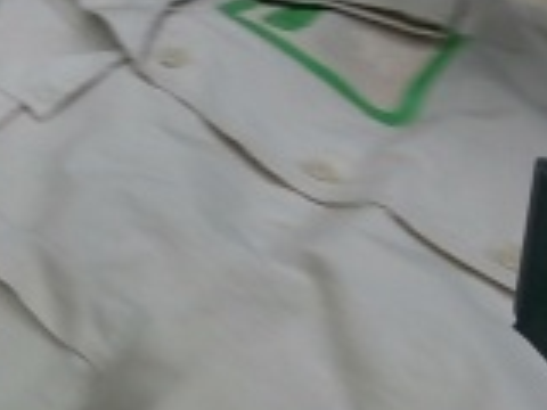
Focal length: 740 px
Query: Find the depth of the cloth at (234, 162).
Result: 291mm from the camera.
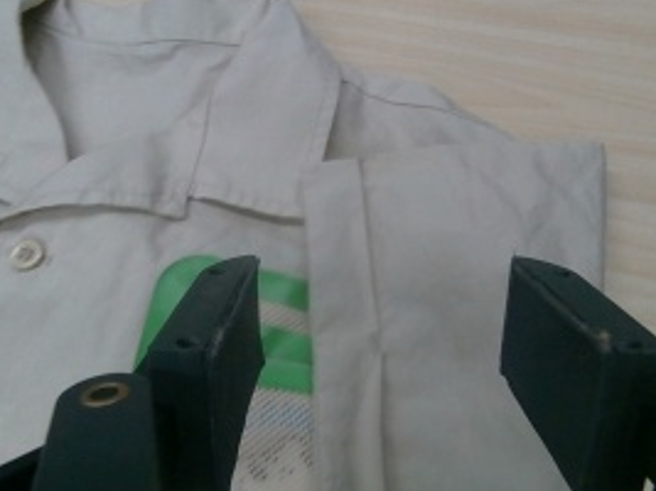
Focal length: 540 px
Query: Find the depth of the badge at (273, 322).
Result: 180mm from the camera.
